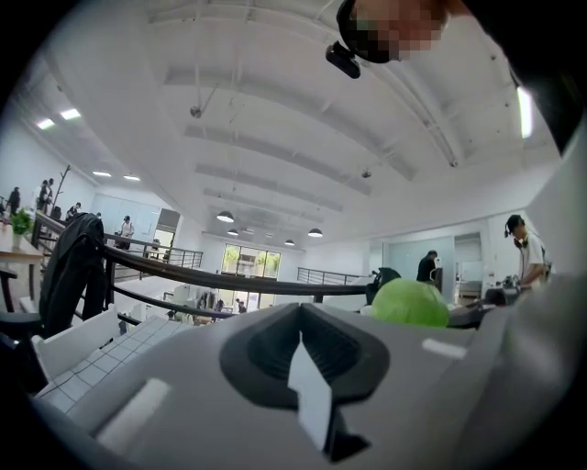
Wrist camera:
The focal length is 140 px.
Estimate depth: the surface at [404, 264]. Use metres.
4.34 metres
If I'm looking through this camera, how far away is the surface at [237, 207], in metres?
5.52 metres
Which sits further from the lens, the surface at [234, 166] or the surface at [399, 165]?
the surface at [234, 166]
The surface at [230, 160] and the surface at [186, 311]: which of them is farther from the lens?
the surface at [230, 160]
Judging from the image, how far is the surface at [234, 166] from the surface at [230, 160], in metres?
0.27 metres
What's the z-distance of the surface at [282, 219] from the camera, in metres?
6.22 metres
